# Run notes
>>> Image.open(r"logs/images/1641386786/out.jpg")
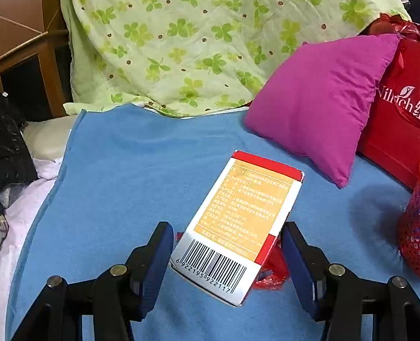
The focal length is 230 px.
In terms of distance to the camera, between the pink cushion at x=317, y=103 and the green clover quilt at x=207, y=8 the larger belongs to the green clover quilt.
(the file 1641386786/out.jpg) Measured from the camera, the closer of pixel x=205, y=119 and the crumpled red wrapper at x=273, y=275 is the crumpled red wrapper at x=273, y=275.
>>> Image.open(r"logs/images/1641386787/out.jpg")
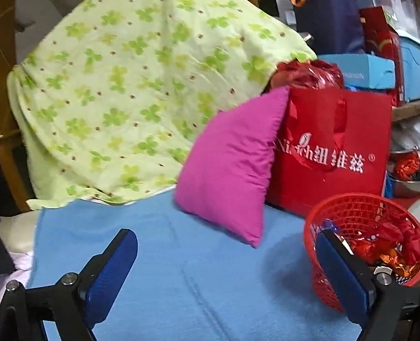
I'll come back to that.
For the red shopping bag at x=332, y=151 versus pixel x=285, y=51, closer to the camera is the red shopping bag at x=332, y=151.
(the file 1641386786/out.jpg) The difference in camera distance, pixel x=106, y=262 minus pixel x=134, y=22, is -47.9 centimetres.
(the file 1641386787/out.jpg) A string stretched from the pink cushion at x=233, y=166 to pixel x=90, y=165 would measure 71.7 centimetres.
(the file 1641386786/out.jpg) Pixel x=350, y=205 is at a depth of 38.2 centimetres.
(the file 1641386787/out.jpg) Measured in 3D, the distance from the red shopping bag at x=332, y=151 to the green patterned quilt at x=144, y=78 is 95.4 centimetres.
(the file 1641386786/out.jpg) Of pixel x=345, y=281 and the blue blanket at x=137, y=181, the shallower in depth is pixel x=345, y=281.
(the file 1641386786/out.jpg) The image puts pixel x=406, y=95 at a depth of 34.6 centimetres.
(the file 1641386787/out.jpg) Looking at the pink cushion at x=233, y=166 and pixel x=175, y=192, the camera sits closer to the pink cushion at x=233, y=166.
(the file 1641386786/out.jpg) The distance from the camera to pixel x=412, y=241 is 24.2 centimetres.
